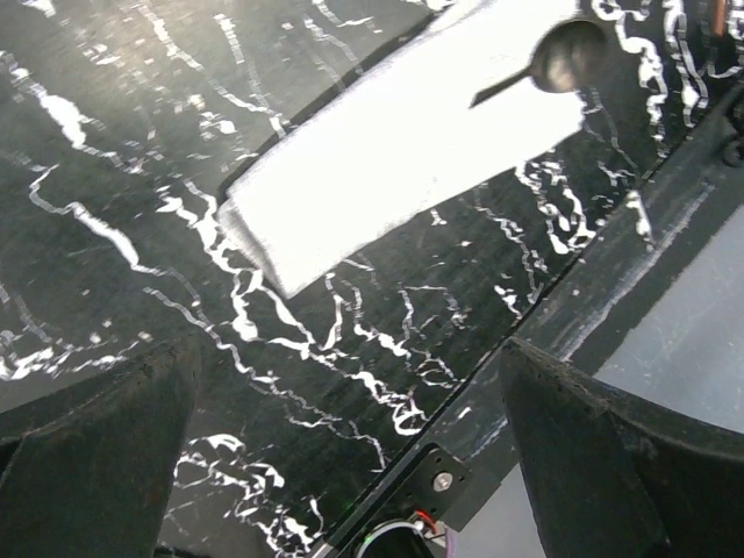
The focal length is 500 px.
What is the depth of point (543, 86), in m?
0.358
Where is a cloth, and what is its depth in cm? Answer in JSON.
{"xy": [395, 148], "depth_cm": 30.9}
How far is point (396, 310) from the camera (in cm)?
38.7
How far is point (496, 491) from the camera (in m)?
0.501
